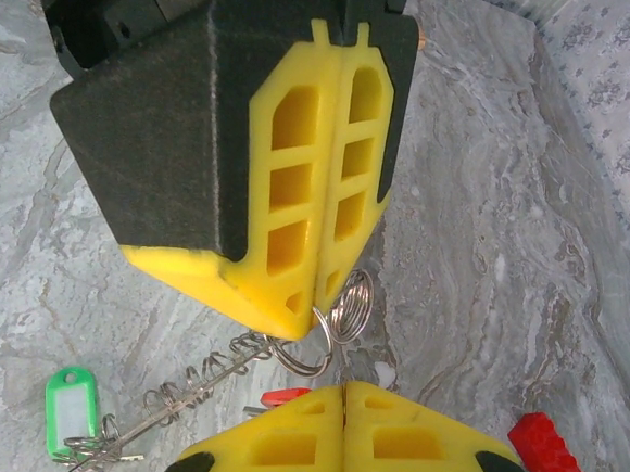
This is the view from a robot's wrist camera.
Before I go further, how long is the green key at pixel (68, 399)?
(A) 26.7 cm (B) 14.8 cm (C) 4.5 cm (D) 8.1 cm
(C) 4.5 cm
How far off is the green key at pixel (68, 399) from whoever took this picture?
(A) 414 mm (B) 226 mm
(B) 226 mm
